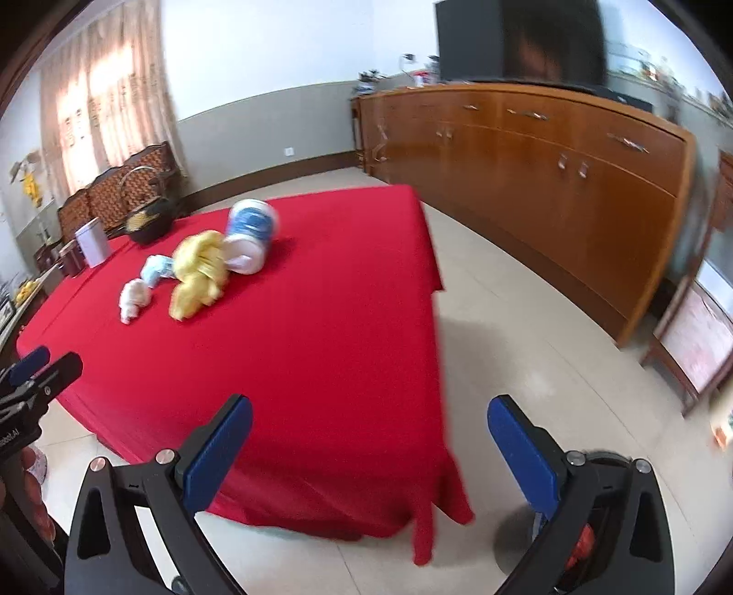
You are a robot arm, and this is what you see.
distance camera the spot at 369,257
Measure in centimeters. Just the number.
31.9

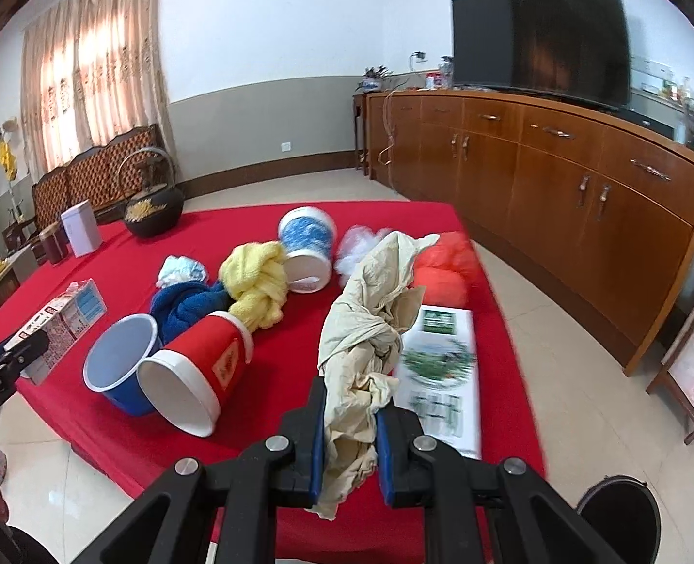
distance camera the spot at 299,116
Measure in centimeters. Just the number.
247.1

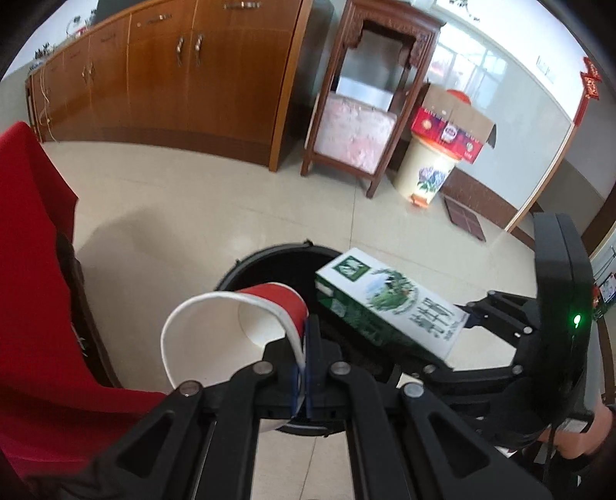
distance camera the spot at 171,263
Measure in centimeters. Just the number.
54.9

